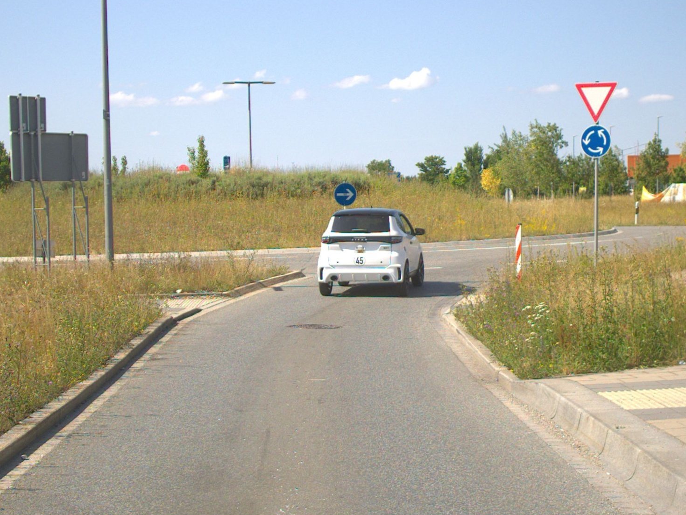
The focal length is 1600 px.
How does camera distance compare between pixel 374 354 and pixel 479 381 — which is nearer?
pixel 479 381

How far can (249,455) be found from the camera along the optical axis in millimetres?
10647

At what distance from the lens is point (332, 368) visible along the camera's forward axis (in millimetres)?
16711

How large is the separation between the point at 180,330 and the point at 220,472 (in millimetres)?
11029

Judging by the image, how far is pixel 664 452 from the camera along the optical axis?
9.57 m

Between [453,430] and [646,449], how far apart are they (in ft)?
8.52

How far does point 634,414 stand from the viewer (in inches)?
444

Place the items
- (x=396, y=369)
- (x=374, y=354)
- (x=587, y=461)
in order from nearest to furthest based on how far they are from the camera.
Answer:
(x=587, y=461) → (x=396, y=369) → (x=374, y=354)

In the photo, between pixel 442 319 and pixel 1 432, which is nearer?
pixel 1 432

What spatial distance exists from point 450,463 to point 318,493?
5.06 ft

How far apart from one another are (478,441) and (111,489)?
307 cm

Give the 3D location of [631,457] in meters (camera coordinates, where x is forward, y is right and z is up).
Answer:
(9.98, 1.79, -1.23)

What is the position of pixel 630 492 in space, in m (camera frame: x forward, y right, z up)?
(9.33, 1.67, -1.36)

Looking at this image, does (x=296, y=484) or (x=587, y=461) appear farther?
(x=587, y=461)

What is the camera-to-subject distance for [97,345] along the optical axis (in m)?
15.6

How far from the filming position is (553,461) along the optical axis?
34.6 ft

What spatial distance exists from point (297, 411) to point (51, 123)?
679 inches

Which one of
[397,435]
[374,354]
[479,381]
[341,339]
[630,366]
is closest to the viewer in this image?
[397,435]

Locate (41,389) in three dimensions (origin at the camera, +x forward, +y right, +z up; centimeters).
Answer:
(1247, -235, -102)

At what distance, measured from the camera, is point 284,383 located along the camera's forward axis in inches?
600

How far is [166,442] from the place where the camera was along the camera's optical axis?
11.3 m

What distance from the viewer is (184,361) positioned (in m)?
17.2

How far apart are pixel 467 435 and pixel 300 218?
103 feet
